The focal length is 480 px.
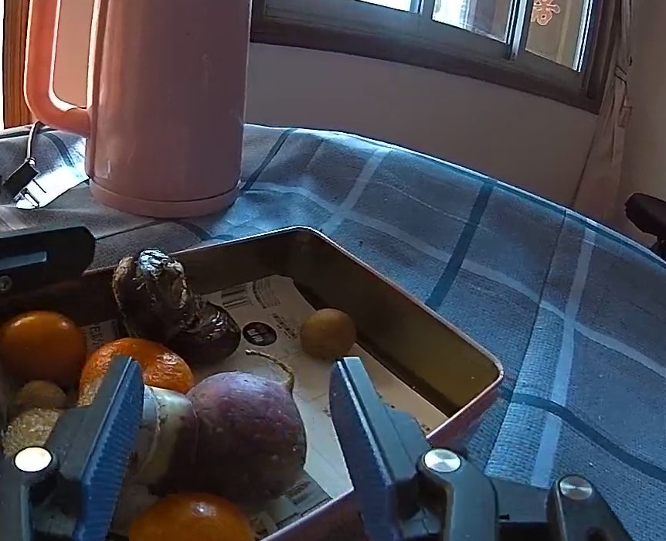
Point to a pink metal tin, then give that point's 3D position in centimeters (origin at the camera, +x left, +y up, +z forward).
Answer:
(390,308), at (-3.0, -2.0, 24.5)

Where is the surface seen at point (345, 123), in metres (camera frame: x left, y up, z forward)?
(-0.045, 0.410, 1.292)

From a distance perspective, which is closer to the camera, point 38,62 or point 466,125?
point 38,62

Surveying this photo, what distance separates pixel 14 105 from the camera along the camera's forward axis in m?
0.827

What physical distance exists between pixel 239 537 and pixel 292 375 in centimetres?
11.2

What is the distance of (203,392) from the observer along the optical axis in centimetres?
15.3

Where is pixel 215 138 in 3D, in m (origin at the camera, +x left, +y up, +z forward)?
(0.092, 0.105, 0.358)

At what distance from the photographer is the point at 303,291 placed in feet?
0.961

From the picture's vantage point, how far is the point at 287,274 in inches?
11.45

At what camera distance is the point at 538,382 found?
268mm

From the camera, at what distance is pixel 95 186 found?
0.358 meters

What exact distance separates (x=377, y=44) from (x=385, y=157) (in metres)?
0.944

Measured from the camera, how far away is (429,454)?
8.4 cm

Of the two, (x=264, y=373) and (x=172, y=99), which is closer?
(x=264, y=373)

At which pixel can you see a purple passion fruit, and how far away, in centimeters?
[247, 428], 14.6 centimeters

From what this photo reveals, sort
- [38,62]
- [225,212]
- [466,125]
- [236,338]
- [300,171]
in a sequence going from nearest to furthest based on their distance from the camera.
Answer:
[236,338]
[38,62]
[225,212]
[300,171]
[466,125]

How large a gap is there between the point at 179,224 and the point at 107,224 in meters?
0.055

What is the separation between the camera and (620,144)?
195.5 cm

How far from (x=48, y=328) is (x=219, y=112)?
239mm
